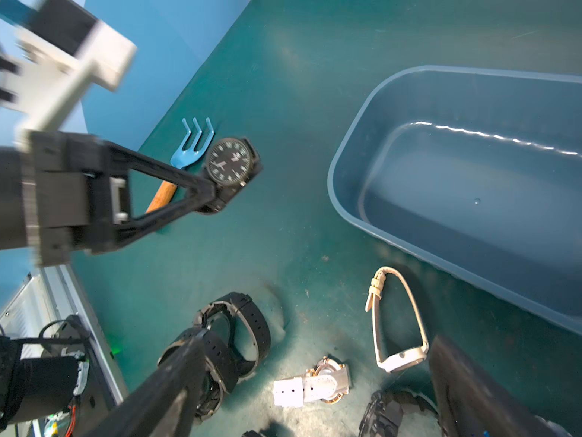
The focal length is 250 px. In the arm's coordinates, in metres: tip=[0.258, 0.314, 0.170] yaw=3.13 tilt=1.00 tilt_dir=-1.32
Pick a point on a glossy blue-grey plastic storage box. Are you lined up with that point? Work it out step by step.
Glossy blue-grey plastic storage box: at (506, 173)
Spot straight below the gripper: (377, 359)
Gap right in the picture ≈ 0.139 m
Gap up in the picture ≈ 0.147 m
Picture right, in the arm's axes = (cos(yaw), sin(yaw)) = (cos(3.13), sin(3.13)) = (-1.000, 0.012)
Picture up, in the arm's axes = (-sin(yaw), cos(yaw)) = (-0.012, -1.000)
Move = gap right × picture right + gap up × picture up = 0.139 × (-1.000, 0.012) + 0.147 × (-0.012, -1.000) = (-0.141, -0.145) m
Goal = tip + move = (0.258, 0.314) + (-0.141, -0.145) = (0.117, 0.169) m
Distance to move = √((-0.141)² + (-0.145)²) = 0.202 m
Lined up (within 0.02 m)? 0.202 ≥ 0.02, so no
